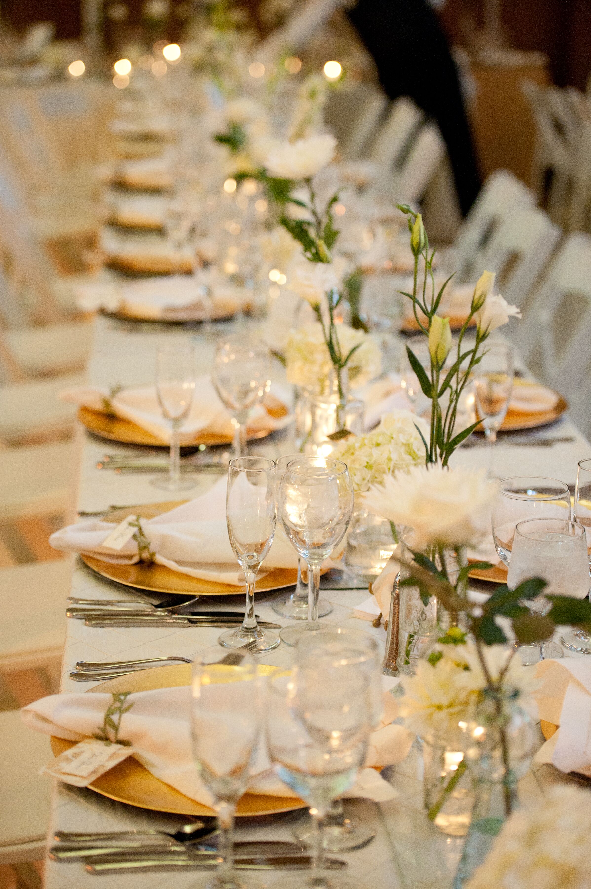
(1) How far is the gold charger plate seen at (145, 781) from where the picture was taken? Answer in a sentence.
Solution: The gold charger plate seen at (145, 781) sits about 4.9ft away.
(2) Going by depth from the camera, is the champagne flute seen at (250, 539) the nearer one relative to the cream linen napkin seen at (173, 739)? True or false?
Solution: False.
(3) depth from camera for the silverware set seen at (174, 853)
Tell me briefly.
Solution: Approximately 4.7ft.
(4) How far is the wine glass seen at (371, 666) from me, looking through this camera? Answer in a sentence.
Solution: It's 4.3ft away.
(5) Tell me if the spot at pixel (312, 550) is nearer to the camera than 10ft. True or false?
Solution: True.
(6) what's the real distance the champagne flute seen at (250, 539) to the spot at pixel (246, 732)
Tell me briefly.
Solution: Close to 1.4ft.
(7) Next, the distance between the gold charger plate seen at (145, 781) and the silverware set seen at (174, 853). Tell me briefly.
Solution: Close to 0.3ft.
